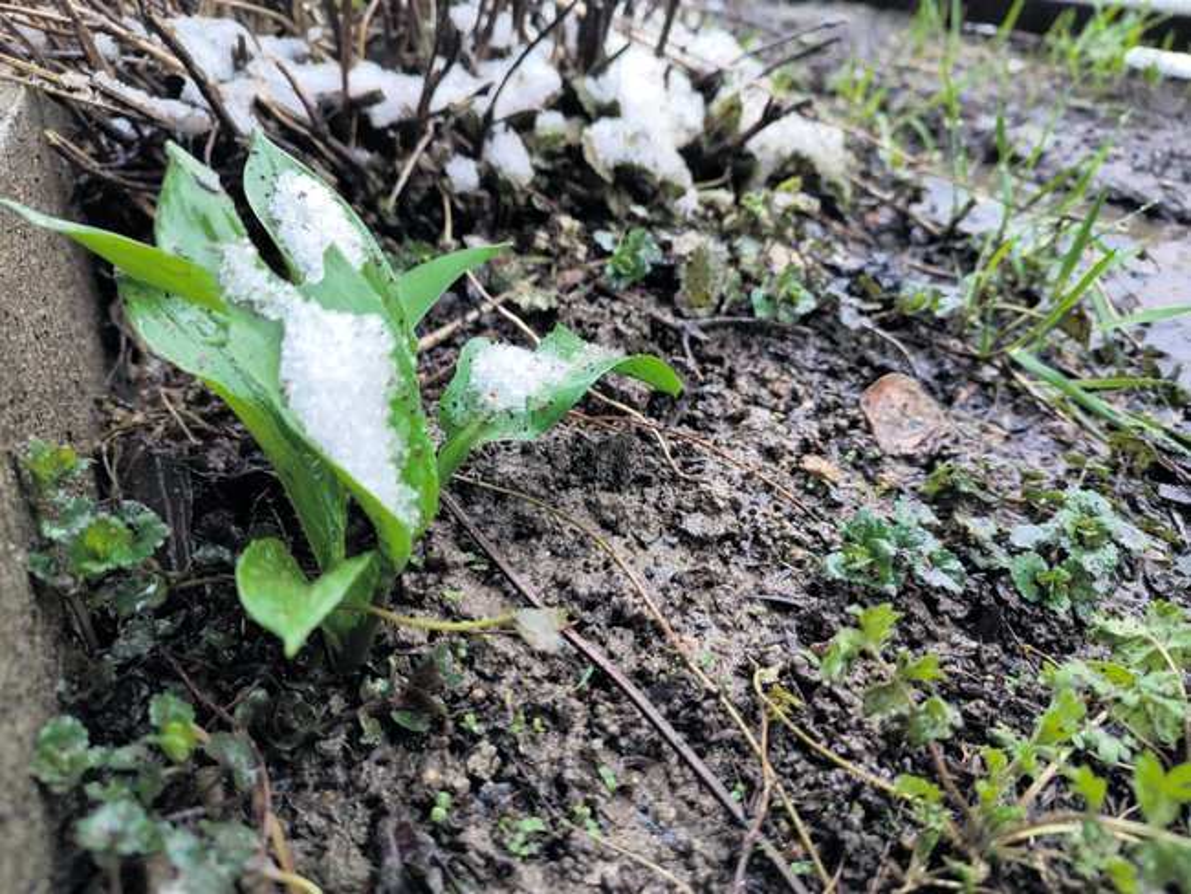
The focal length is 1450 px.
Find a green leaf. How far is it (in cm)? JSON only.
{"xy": [244, 396], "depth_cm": 39.0}
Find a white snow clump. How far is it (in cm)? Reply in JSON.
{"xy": [312, 224], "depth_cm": 40.8}
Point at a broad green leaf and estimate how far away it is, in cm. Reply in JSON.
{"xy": [400, 418], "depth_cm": 37.4}
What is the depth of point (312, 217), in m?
0.409
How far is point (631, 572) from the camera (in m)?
0.454
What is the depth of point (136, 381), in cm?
52.9
